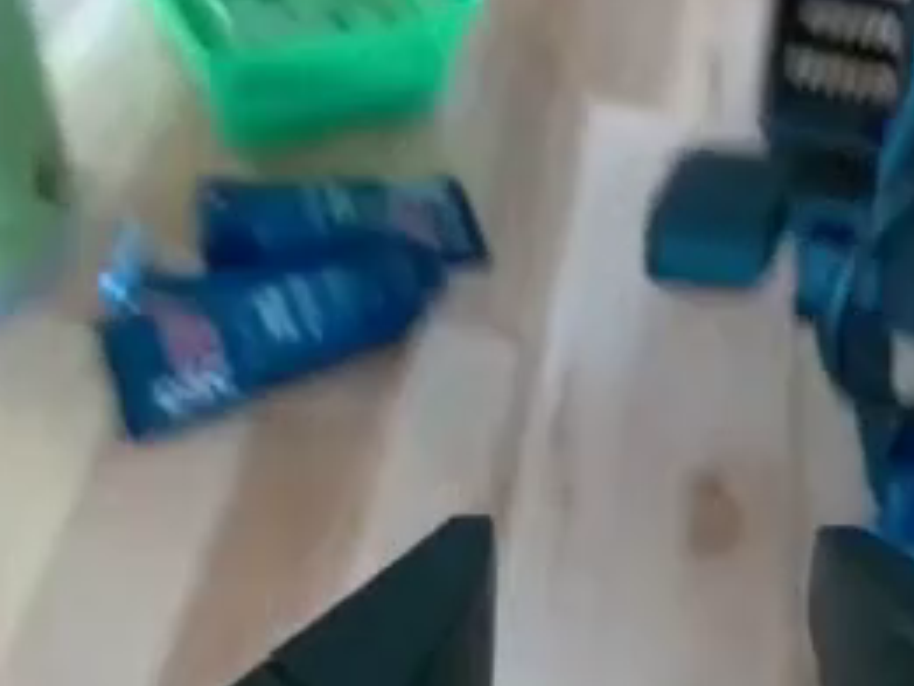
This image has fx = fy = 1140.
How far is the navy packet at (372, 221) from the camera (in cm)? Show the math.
True size: about 10.1 cm
Edges: (197, 223), (474, 220)
Apparent size = sqrt((474 - 197)^2 + (223 - 220)^2) = 277 px
Depth = focal length * true size / apparent size = 1140 * 10.1 / 277 = 41.6 cm
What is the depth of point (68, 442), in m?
0.35
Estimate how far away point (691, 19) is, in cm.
54.3
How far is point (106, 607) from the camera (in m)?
0.32
